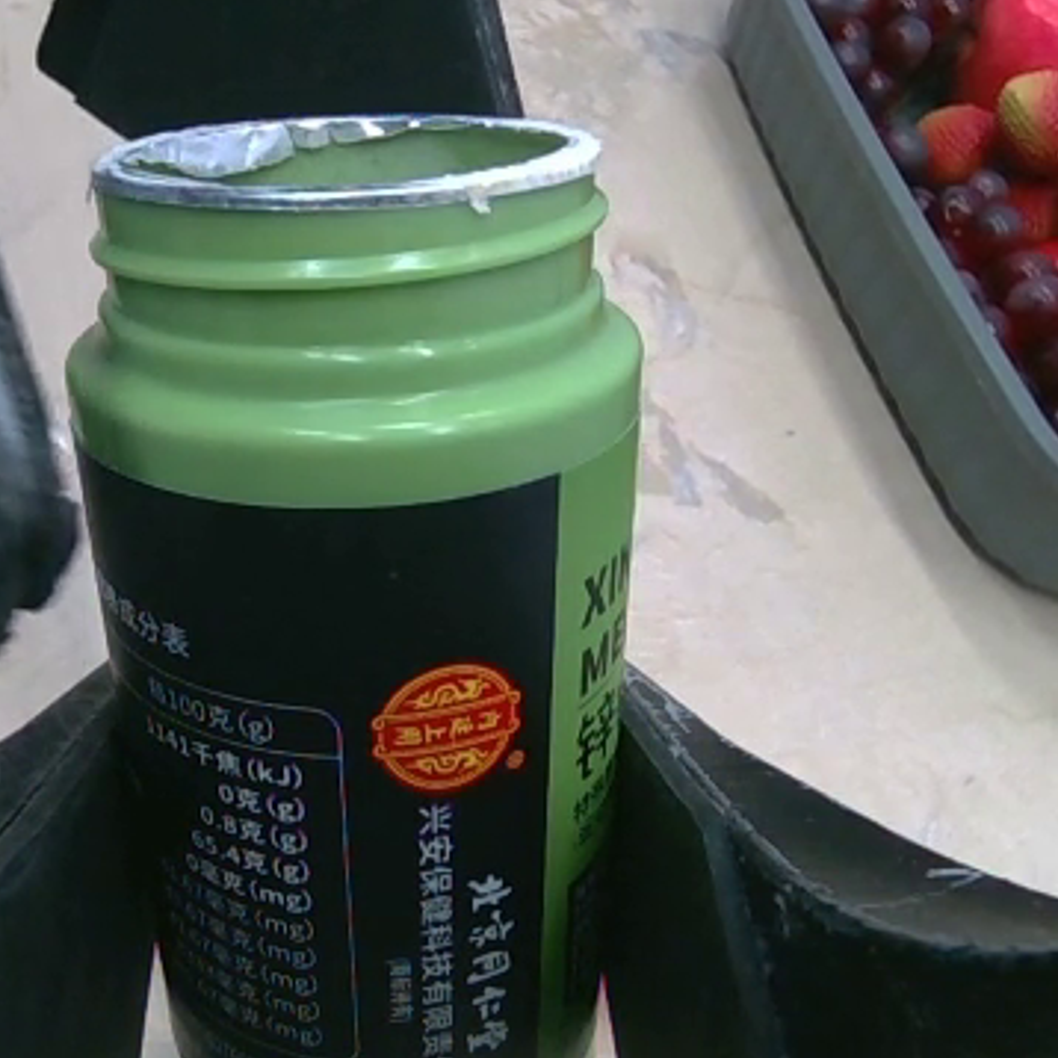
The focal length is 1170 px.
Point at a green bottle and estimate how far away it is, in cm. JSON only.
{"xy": [356, 373], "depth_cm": 8.1}
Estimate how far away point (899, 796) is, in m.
0.337
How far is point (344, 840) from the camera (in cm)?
9.6
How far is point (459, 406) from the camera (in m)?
0.082
